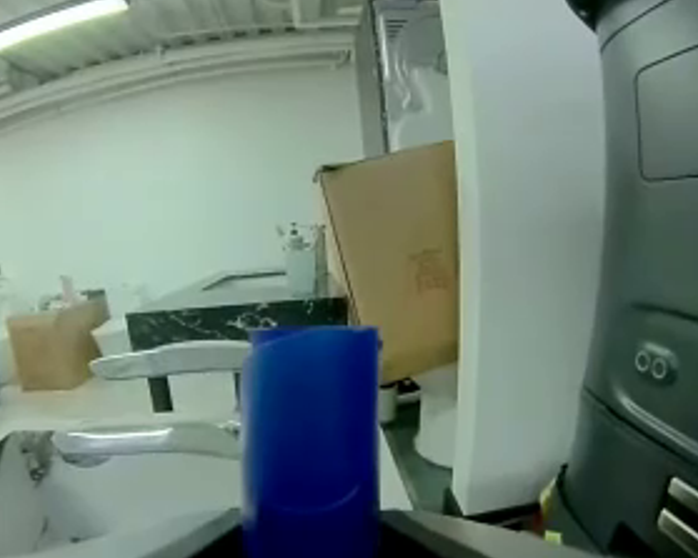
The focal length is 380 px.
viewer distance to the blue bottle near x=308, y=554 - 7cm.
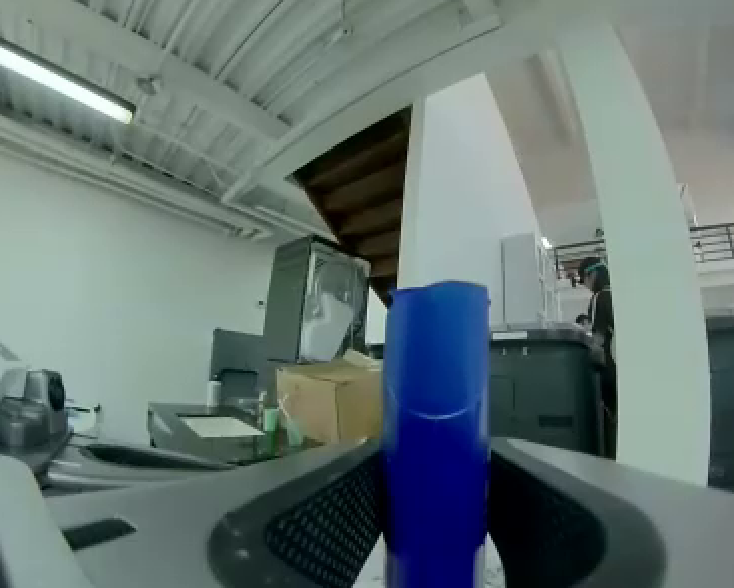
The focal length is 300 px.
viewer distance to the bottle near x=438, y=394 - 8cm.
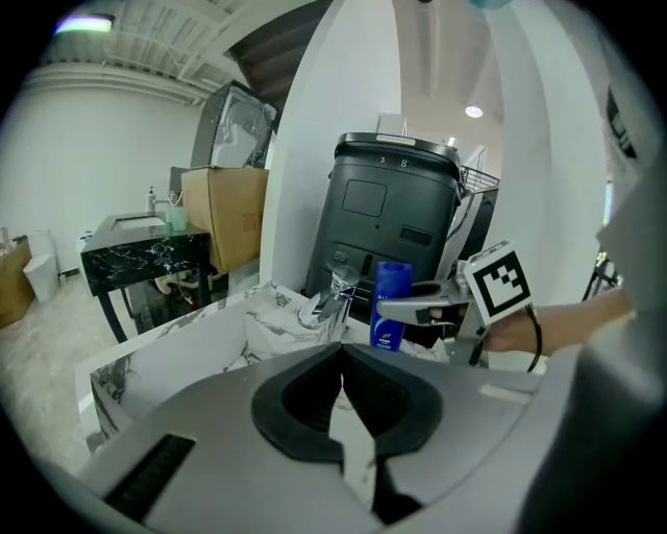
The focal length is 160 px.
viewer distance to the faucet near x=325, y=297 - 23cm.
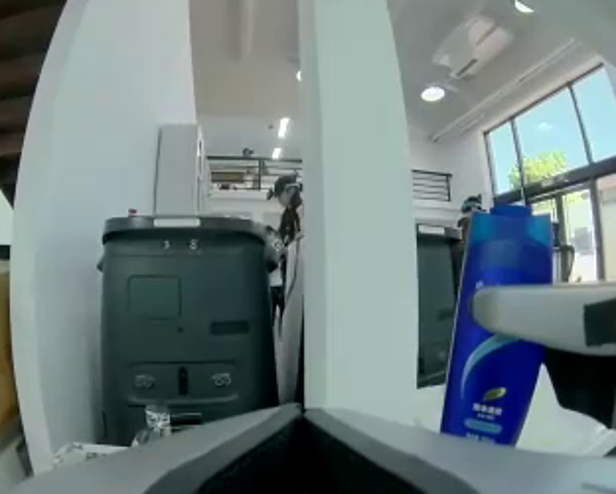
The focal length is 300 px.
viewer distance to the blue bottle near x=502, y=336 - 15cm.
